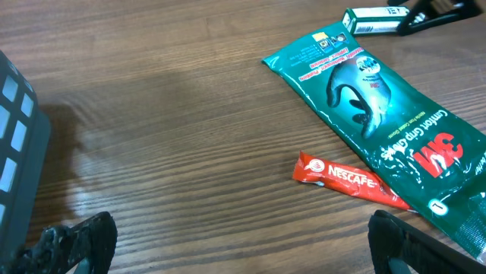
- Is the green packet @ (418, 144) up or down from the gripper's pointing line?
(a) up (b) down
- (b) down
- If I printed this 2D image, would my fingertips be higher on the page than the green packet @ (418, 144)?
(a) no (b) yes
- (a) no
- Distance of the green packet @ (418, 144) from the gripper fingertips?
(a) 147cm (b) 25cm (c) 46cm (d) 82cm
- (b) 25cm
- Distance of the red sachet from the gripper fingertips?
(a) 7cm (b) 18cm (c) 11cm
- (b) 18cm
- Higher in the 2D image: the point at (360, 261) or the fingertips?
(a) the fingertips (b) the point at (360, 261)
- (a) the fingertips
